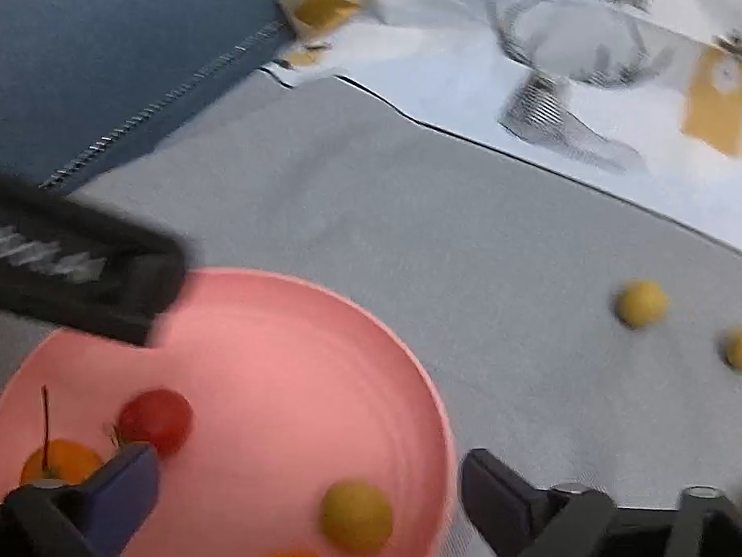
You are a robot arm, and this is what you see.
Question: What's the minimum gripper opening that fits around the pale fruit at (354, 506)?
A. 0.029 meters
B. 0.016 meters
C. 0.005 meters
D. 0.009 meters
Answer: A

Question: Which one is more distant from the lens: the grey cloth at (487, 260) or the red tomato at (157, 415)?
A. the grey cloth
B. the red tomato
Answer: A

